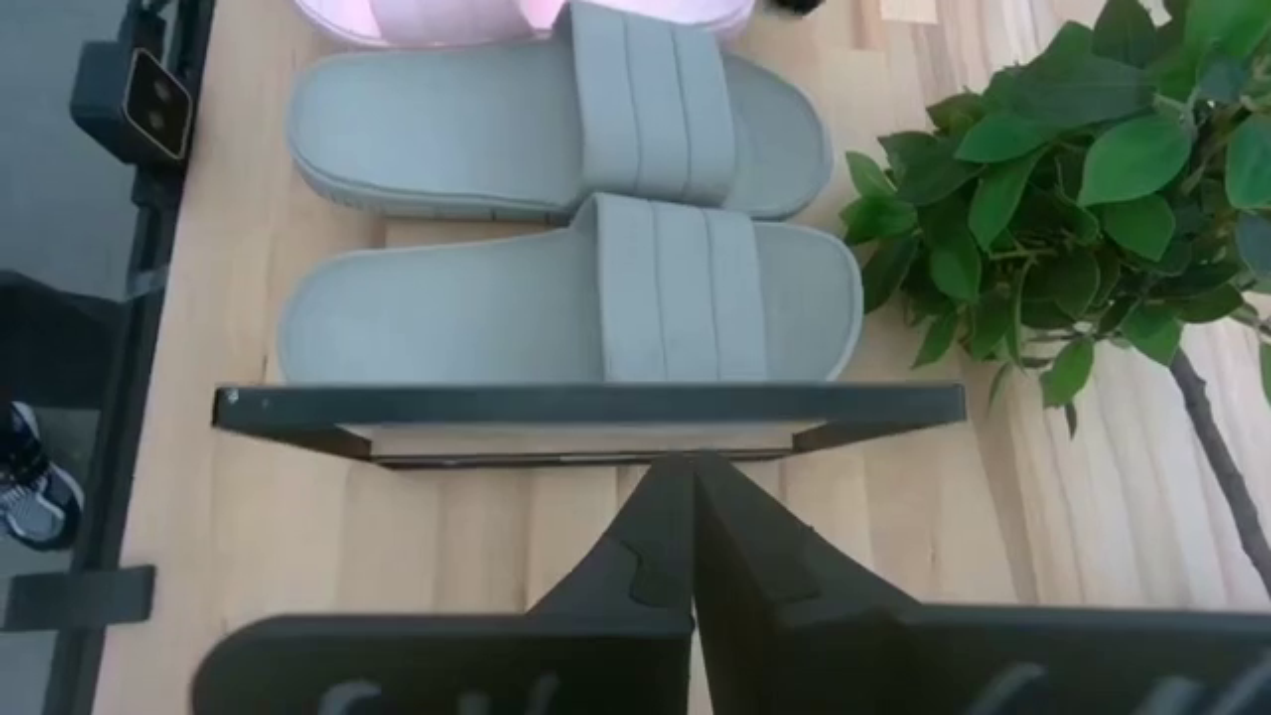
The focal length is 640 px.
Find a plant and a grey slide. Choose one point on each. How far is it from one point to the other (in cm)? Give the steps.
Plant: pixel (1079, 265), depth ≈ 25.2 cm
Grey slide: pixel (487, 132), depth ≈ 30.5 cm
Difference in the image plane ≈ 25.6 cm
Depth difference = 30.5 - 25.2 = 5.3 cm
Distance = √(difference in the image plane² + depth difference²) = √(25.6² + 5.3²) = 26.1 cm
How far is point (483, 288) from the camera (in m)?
0.287
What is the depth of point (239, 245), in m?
0.354
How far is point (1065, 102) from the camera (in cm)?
23.0
